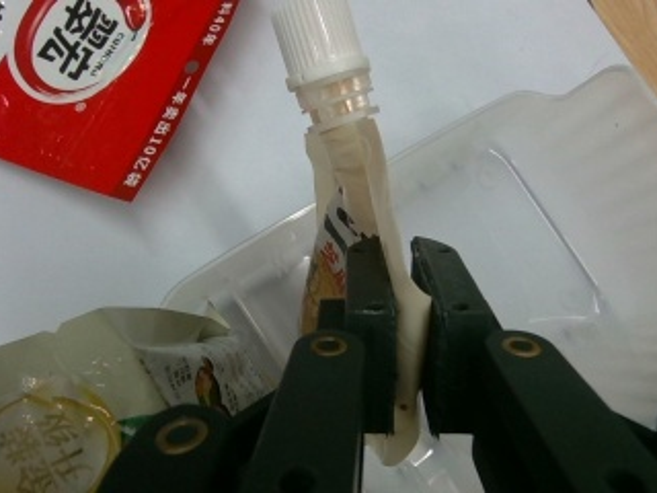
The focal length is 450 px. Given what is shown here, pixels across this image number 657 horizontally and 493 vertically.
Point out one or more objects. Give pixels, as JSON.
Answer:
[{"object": "pale packet", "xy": [79, 409]}, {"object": "clear tray", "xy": [643, 206]}, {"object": "white cap", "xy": [317, 38]}, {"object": "spouted pouch", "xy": [352, 194]}]

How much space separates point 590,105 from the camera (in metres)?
0.208

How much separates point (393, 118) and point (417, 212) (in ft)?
0.198

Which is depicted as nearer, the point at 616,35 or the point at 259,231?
the point at 259,231

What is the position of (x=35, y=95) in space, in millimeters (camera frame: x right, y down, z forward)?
(-146, -76, 233)

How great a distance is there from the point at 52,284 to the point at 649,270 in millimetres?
312

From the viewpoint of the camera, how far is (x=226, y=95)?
25.6cm

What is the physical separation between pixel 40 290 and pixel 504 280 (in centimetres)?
24.3

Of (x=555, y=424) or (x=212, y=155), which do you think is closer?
(x=555, y=424)

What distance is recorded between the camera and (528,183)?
0.267 m

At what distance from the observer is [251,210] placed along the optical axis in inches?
9.63

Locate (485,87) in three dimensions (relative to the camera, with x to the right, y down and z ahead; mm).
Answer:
(102, -103, 280)

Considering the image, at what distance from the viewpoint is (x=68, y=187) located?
0.235 meters

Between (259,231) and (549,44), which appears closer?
(259,231)

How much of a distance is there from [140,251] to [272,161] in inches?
3.28

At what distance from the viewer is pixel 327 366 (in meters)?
0.065

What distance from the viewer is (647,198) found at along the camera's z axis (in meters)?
0.216

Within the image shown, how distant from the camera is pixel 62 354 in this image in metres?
0.089
